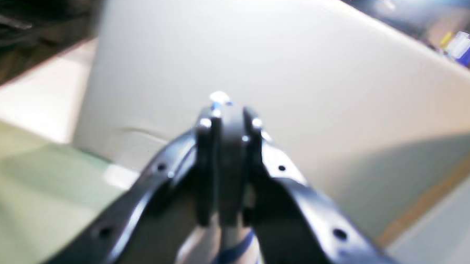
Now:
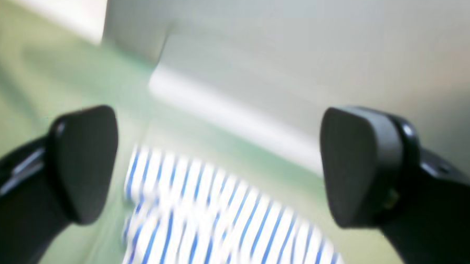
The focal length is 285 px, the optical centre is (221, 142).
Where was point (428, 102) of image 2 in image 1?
[324, 175]
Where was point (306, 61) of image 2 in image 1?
hidden
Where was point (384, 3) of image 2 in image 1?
[275, 113]
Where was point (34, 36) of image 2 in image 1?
[7, 148]
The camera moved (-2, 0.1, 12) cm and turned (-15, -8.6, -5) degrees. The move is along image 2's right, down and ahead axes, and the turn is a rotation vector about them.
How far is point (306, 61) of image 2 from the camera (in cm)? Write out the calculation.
Match in image 1: hidden, so can't triangulate
Depth ≈ 43.7 cm
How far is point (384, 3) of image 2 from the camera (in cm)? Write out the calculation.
Match in image 1: (275, 113)
Lens distortion: small
With the camera's turn undone = (275, 113) rotated by (15, 8.6, 5) degrees = (332, 38)
Shift in x = 332 - 384 = -52 px
Pixels from centre = 332 - 221 = 111 px
Depth = (focal length * move right - pixels from centre * move ahead) / shift = (285 * (-2) - 111 * 12) / (-52) = (-570 - 1332) / (-52) = -1902 / (-52) = 36.6 cm
